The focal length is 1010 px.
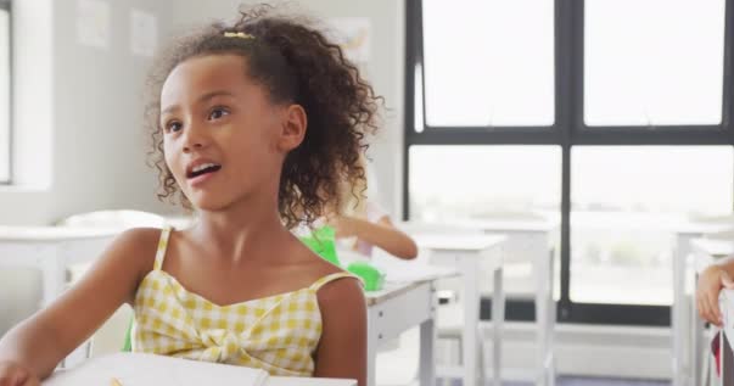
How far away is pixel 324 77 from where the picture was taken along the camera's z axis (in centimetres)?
111

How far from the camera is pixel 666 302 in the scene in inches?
206

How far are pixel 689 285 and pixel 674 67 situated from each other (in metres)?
1.11

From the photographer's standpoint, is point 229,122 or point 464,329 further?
point 464,329

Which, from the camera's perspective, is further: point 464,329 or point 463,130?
point 463,130

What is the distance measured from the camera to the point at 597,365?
203 inches

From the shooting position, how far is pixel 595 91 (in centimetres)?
528

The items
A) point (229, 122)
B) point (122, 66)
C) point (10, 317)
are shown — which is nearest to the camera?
point (229, 122)

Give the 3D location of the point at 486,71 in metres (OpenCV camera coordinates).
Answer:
(0.64, -0.65, 5.40)

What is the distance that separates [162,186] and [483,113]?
429cm

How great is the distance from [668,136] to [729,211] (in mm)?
482

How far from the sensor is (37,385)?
2.66 feet

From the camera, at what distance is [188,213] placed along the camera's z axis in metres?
1.29

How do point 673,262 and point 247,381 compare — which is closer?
point 247,381

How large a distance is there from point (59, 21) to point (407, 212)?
208 cm

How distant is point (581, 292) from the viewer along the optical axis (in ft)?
17.4

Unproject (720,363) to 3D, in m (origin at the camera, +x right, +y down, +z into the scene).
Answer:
(0.70, 0.34, 2.00)

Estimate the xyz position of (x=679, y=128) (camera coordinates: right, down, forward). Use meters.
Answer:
(1.59, -0.33, 5.14)

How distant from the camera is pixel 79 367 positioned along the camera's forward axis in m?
0.78

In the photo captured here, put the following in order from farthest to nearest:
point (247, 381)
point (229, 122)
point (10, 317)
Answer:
point (10, 317), point (229, 122), point (247, 381)

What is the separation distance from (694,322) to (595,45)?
6.17 ft

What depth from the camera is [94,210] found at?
481cm

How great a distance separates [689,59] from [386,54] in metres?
1.54
